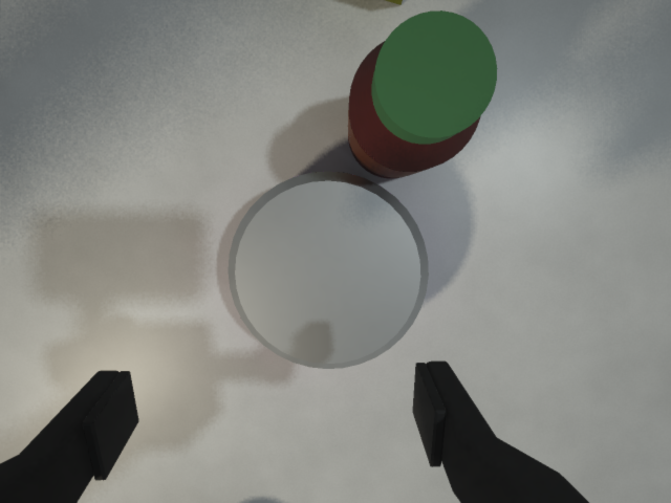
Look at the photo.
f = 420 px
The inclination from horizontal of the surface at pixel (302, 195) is 0 degrees.
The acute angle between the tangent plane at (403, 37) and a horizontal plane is 0 degrees.
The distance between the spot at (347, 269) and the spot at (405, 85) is 0.086 meters.
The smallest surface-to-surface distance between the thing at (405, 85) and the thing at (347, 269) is 0.005 meters.
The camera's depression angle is 82 degrees.
